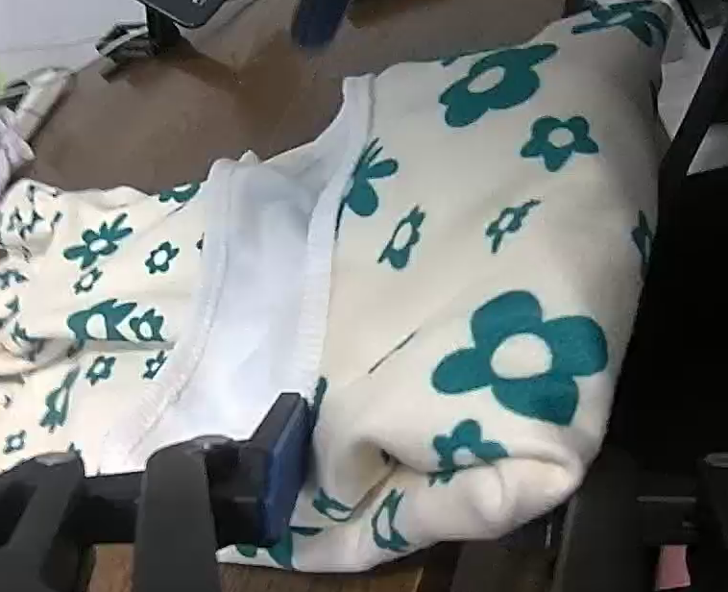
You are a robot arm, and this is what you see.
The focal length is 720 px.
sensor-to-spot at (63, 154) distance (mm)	555
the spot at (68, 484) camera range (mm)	92
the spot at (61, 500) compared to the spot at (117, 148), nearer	spot at (61, 500)
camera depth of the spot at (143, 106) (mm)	498
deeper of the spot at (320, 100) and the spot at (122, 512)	spot at (320, 100)
